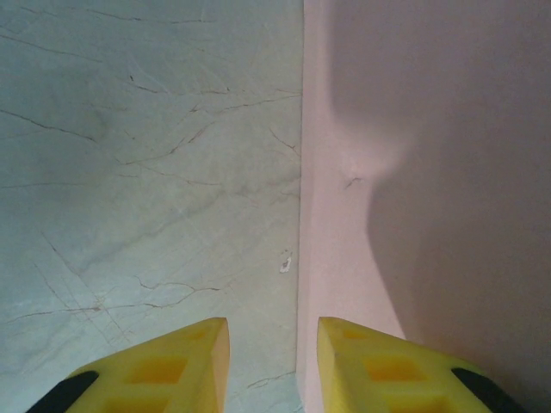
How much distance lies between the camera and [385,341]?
7.4 cm

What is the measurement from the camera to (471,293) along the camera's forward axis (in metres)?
0.07

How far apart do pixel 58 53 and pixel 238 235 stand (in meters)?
0.10

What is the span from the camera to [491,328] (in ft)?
0.21

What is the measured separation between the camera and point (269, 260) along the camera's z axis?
0.558 ft

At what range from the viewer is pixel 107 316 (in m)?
0.14

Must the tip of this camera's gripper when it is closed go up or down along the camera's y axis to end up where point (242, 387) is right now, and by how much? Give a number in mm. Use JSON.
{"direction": "down", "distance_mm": 63}

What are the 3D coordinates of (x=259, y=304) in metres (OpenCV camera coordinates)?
(-0.006, 0.050, 0.175)

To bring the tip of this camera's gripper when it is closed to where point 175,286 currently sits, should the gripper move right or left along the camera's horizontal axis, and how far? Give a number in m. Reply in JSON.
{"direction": "left", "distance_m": 0.043}

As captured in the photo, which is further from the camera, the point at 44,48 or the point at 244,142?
the point at 244,142

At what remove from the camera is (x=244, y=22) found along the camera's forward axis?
13.5cm

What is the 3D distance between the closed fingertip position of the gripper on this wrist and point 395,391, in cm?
4.1

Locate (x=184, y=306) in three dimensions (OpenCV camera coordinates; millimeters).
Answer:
(-39, 45, 154)

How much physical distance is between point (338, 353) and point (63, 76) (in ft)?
0.39

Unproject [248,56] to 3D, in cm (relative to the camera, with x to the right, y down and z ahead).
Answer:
(-0.9, -6.3, 13.9)

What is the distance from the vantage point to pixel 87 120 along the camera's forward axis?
118 mm

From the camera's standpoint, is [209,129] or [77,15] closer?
[77,15]

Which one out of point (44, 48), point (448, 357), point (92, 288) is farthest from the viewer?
point (92, 288)

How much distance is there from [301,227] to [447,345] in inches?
4.07

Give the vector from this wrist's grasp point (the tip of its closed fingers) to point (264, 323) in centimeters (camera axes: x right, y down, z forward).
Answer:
(-0.4, 2.7, 8.7)

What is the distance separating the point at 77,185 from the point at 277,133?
84mm

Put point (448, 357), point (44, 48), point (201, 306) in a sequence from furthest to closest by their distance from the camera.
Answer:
point (201, 306) → point (44, 48) → point (448, 357)

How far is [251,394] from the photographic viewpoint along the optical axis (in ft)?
0.62

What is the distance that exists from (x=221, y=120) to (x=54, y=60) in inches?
2.38

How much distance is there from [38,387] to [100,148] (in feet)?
0.32

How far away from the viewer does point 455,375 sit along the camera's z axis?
2.40 inches
